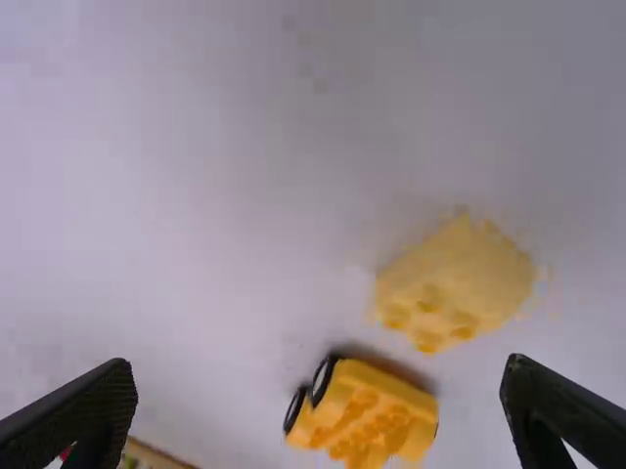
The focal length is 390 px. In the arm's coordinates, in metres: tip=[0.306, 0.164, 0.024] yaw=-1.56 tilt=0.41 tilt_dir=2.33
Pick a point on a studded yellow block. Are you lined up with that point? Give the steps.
Studded yellow block: at (455, 283)
Going straight down, the gripper lands at: (367, 231)
Error right in the picture ~ 0.031 m
Error up in the picture ~ -0.002 m
Picture right, in the arm's axes = (cos(yaw), sin(yaw)) = (cos(-1.56), sin(-1.56)) = (0.011, -1.000)
Picture up, in the arm's axes = (-sin(yaw), cos(yaw)) = (1.000, 0.011)
Move = error right * picture right + error up * picture up = 0.031 * (0.011, -1.000) + (-0.002) * (1.000, 0.011) = (-0.002, -0.031) m
New position = tip + move = (0.306, 0.164) + (-0.002, -0.031) = (0.304, 0.133) m
Distance to move = sqrt((-0.002)**2 + (-0.031)**2) = 0.031 m
Lined up (within 0.02 m)? 0.031 >= 0.02, so no
